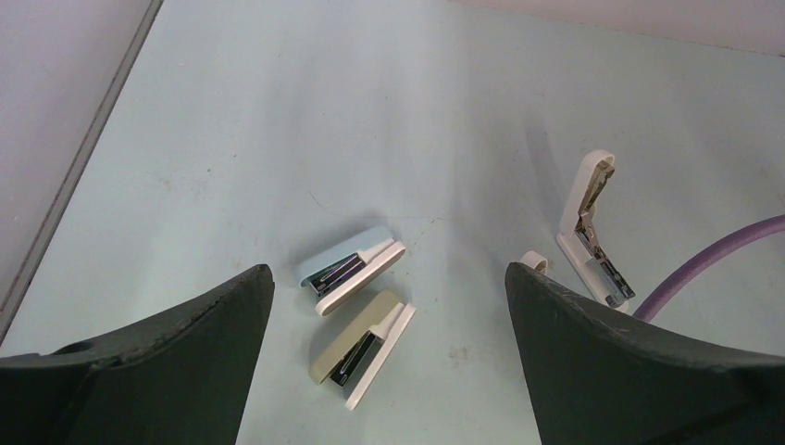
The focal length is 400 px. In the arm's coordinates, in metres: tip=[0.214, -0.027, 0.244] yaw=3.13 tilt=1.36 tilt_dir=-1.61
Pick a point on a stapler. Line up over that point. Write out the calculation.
Stapler: pixel (588, 233)
Going straight down, the gripper lands at: (357, 359)
Error right in the image: about 0.236 m
Error up in the image: about 0.129 m
Image right, in the arm's axes = (cos(yaw), sin(yaw)) = (cos(3.13), sin(3.13)) = (-1.000, 0.012)
Image up, in the arm's axes = (-sin(yaw), cos(yaw)) = (-0.012, -1.000)
Move = error right * image right + error up * image up = 0.236 * (-1.000, 0.012) + 0.129 * (-0.012, -1.000) = (-0.238, -0.126) m
Goal = tip + move = (0.214, -0.027) + (-0.238, -0.126) = (-0.024, -0.153) m
Length of the move = sqrt((-0.238)^2 + (-0.126)^2) = 0.269 m
Lined up already (within 0.02 m)? 0.269 >= 0.02, so no
